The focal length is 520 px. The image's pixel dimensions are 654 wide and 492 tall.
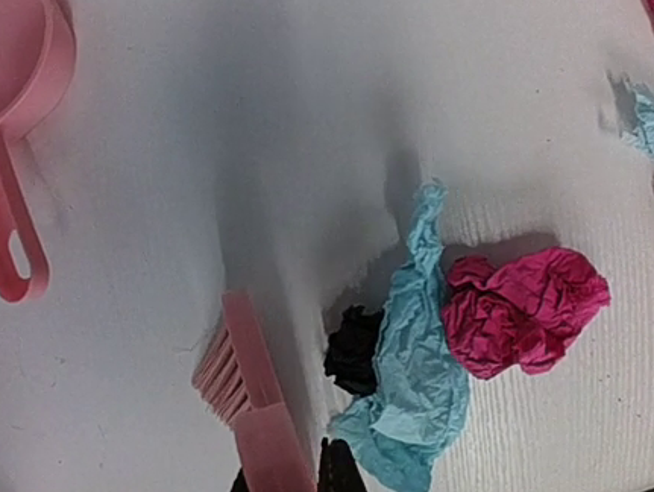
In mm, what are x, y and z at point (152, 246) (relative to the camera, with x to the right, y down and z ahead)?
(-81, 1, 230)

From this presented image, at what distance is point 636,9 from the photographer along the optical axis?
194 millimetres

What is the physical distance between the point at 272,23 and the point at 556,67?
5.01 inches

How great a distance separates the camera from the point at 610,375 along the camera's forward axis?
21.9 centimetres

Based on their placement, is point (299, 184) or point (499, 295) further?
point (299, 184)

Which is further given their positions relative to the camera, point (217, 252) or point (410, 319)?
point (217, 252)

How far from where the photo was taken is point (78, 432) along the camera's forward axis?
0.249 metres

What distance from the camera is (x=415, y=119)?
0.695 ft

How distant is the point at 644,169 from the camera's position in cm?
20.5

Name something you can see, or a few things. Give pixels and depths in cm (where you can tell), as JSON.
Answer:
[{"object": "light blue scrap", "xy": [410, 369], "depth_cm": 19.7}, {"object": "black scrap", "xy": [354, 351], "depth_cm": 21.2}, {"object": "brush", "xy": [258, 413]}]

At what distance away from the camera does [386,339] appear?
0.196 meters

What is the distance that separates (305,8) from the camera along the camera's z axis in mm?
209

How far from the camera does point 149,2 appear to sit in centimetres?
21.5

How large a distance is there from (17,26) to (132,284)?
0.490ft

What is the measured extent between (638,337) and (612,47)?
0.443 ft

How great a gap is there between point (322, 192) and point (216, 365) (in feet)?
0.302

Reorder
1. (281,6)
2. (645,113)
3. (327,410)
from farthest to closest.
(327,410) → (281,6) → (645,113)

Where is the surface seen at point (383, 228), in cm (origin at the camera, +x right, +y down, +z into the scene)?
(2.4, -0.7, 21.9)
